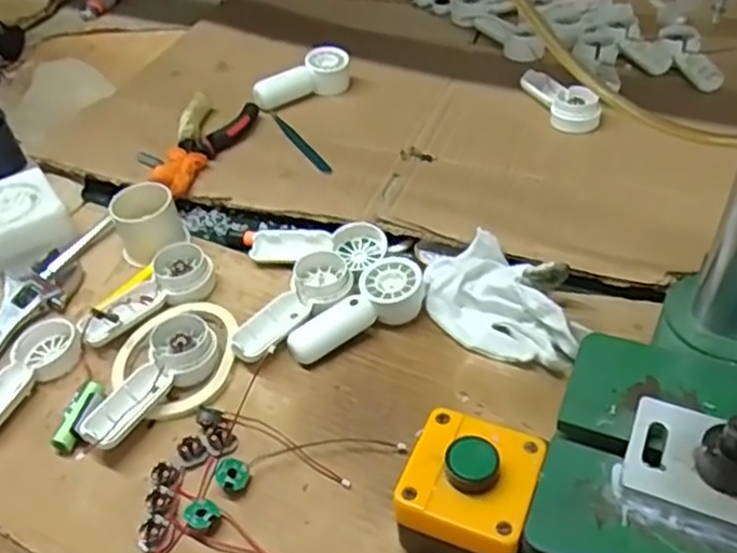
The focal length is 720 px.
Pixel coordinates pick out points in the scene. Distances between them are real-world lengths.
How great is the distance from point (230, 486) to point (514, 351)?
21.2 cm

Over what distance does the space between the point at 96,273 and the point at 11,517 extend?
8.63 inches

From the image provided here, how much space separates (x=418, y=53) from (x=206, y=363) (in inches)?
21.84

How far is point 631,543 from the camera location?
35.3 centimetres

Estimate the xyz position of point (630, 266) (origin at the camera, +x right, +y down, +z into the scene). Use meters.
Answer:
(0.201, -0.008, 0.555)

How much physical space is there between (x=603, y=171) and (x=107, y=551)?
0.505 meters

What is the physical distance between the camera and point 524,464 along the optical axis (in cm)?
39.1

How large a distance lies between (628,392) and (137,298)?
0.362 meters

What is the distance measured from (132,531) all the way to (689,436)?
32.1 cm

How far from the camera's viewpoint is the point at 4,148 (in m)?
0.706

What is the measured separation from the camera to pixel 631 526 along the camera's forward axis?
0.359m

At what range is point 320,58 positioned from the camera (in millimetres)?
784

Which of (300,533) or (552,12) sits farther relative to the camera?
(552,12)

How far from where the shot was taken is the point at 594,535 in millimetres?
358

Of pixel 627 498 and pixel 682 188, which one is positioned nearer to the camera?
pixel 627 498

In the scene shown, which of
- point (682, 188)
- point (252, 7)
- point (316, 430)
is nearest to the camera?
point (316, 430)

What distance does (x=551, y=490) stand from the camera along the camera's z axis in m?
0.378

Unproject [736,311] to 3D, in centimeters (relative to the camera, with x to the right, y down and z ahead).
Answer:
(22.1, 2.1, 43.6)

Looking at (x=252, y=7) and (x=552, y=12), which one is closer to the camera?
(x=552, y=12)

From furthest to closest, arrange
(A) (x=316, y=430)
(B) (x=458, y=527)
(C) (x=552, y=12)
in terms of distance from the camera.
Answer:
(C) (x=552, y=12) → (A) (x=316, y=430) → (B) (x=458, y=527)

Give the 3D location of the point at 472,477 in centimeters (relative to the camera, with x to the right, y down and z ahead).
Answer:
(5.4, 10.5, 37.8)

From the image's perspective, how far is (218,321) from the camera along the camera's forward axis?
55.1 centimetres

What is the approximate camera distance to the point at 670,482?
36.6 centimetres
